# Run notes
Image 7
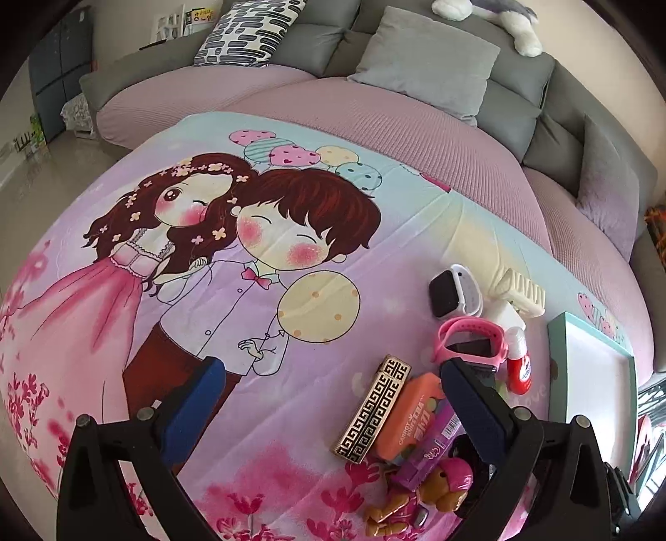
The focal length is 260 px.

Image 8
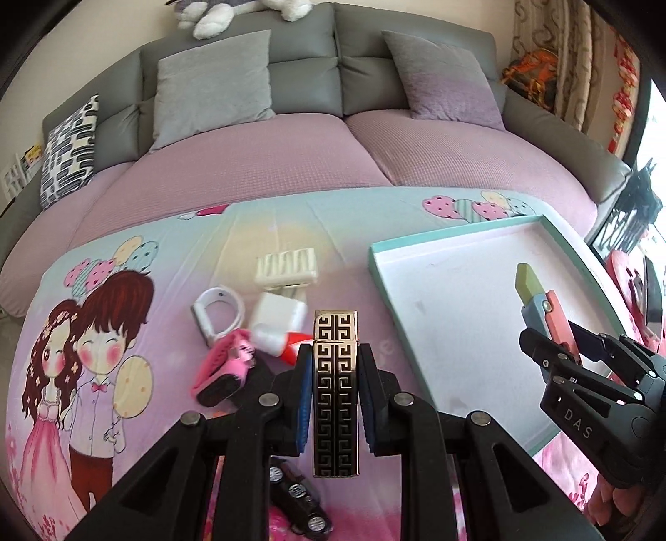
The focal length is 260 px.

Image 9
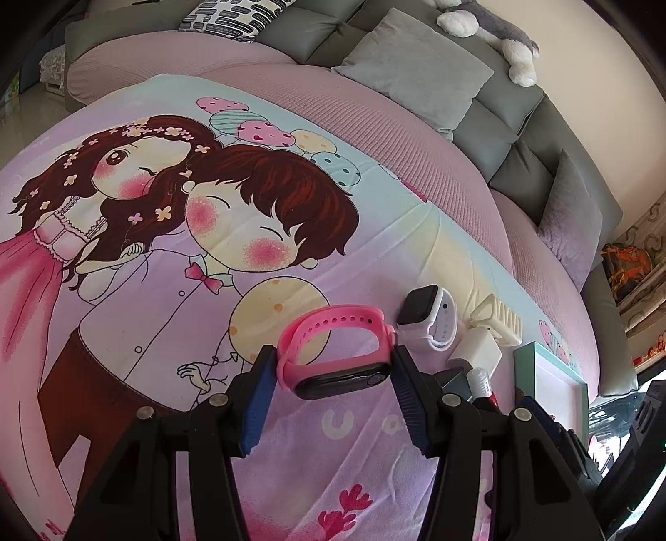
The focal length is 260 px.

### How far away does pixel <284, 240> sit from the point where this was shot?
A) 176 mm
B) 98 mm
A

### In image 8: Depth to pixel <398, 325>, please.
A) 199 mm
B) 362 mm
A

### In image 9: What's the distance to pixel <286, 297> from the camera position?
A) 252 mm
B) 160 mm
B

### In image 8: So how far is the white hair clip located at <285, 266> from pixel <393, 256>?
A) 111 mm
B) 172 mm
A

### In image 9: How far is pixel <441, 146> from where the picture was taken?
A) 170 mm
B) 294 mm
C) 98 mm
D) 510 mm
D

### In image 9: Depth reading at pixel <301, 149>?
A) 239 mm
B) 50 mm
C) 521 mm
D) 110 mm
A

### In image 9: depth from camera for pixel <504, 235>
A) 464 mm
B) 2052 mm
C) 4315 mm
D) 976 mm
A

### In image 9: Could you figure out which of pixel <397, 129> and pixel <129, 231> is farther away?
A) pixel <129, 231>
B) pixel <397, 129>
B

